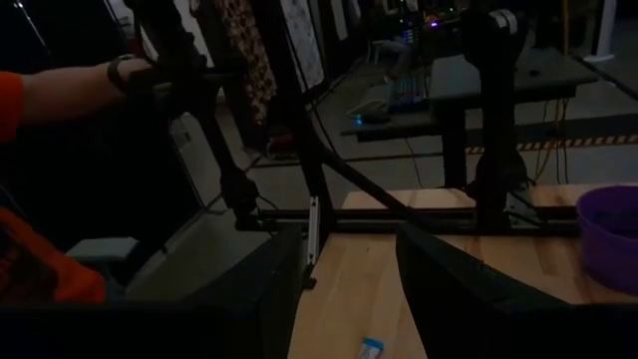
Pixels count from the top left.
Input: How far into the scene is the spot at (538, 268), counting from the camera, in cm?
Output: approximately 56.3 cm
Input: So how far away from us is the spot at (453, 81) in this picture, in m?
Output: approximately 1.147 m
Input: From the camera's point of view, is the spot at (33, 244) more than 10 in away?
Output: yes
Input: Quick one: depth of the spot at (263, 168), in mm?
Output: approximately 3456 mm
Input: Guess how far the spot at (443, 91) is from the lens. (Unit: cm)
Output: approximately 107.9 cm
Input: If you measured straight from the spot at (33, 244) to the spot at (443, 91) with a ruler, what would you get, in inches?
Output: approximately 44.3 in
